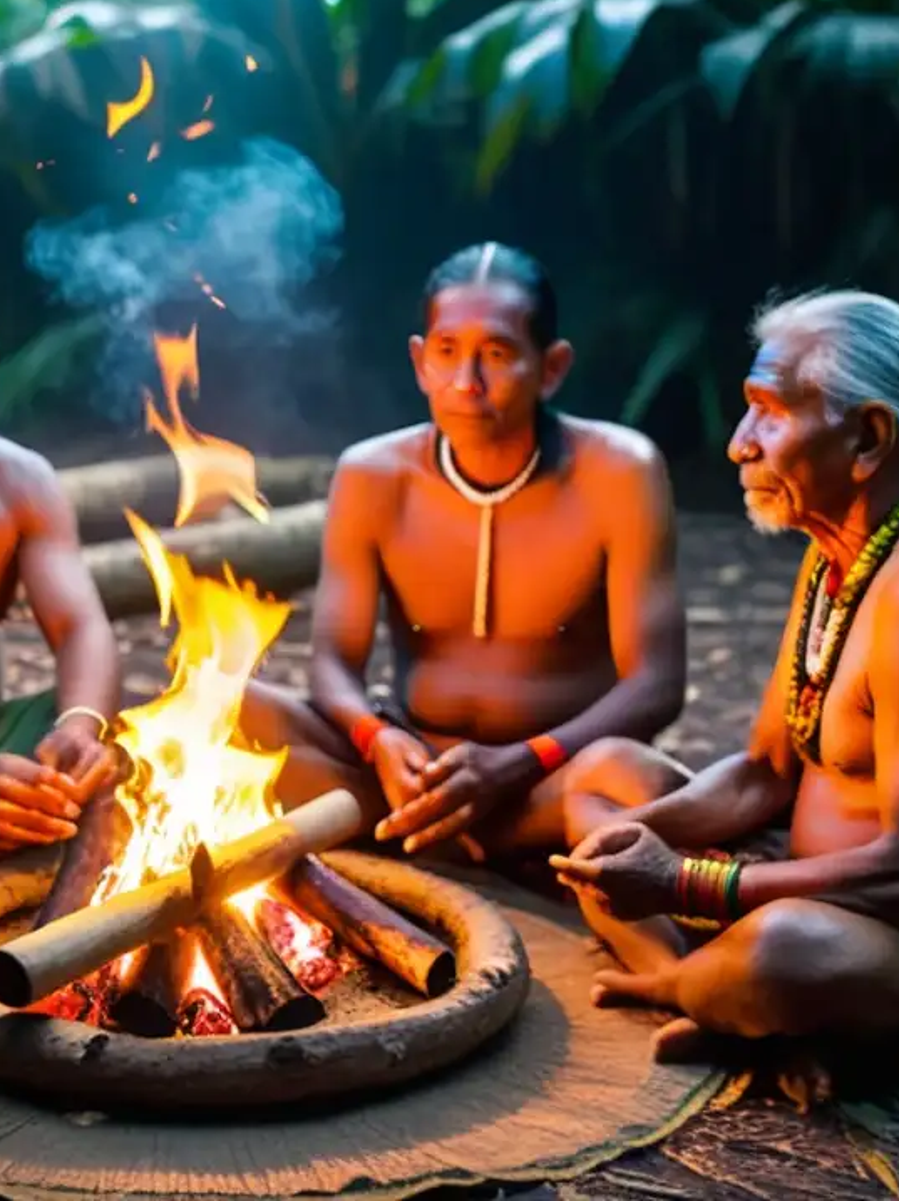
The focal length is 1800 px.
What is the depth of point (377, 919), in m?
3.484
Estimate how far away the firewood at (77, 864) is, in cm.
366.6
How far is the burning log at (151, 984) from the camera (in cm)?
325.0
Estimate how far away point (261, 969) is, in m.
3.211
